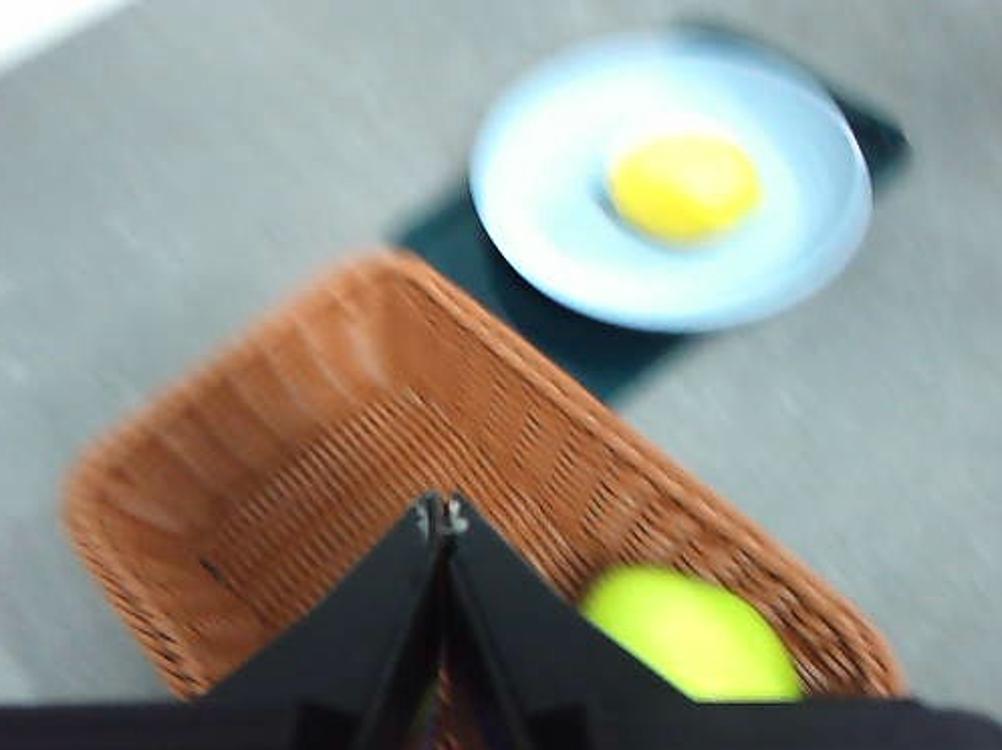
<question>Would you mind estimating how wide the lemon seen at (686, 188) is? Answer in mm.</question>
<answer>73 mm</answer>
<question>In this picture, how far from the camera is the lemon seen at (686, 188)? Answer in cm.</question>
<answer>46.0 cm</answer>
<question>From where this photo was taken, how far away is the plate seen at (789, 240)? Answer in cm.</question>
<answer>48.2 cm</answer>
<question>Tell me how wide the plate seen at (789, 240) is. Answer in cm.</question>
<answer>20.8 cm</answer>
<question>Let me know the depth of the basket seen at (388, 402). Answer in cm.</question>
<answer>45.9 cm</answer>
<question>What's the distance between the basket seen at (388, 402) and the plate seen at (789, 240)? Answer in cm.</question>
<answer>22.6 cm</answer>
